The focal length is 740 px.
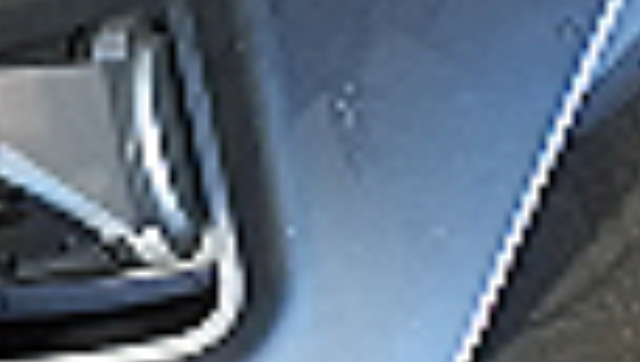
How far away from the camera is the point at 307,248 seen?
1.279 ft

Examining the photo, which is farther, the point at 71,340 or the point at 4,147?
the point at 71,340

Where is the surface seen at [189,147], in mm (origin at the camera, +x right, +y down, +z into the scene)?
(-67, -17, 371)

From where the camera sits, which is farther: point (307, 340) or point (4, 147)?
point (307, 340)

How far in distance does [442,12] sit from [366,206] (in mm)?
104

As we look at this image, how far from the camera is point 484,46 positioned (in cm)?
37.5

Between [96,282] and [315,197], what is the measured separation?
0.440 ft

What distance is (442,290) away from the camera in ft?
1.263

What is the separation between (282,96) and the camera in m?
0.386

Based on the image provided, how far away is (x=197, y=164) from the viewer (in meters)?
0.378

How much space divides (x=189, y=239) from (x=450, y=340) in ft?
0.457

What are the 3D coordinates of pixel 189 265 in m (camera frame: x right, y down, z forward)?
(-0.071, 0.045, 0.393)

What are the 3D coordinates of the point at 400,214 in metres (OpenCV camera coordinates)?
(0.038, 0.017, 0.384)

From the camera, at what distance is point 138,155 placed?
327 mm

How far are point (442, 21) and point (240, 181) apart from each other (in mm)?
130

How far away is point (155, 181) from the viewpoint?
335 millimetres

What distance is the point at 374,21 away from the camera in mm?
380

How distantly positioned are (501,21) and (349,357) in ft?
0.606

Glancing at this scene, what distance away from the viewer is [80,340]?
1.314 feet

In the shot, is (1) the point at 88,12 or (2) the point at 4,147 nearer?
(2) the point at 4,147

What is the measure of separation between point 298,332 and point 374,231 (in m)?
0.067
